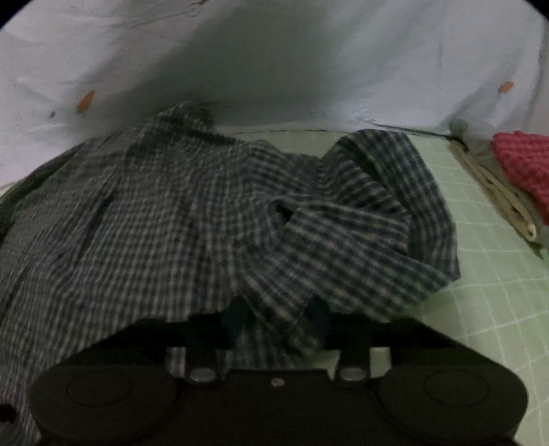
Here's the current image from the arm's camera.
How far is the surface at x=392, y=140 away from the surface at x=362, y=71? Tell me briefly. The distance is about 248 mm.
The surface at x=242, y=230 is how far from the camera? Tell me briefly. The depth is 221 mm.
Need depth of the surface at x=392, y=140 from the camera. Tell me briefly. I'd estimate 206 mm.
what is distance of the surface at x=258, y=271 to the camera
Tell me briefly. That's 181 mm.
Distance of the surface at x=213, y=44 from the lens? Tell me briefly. It's about 308 mm away.
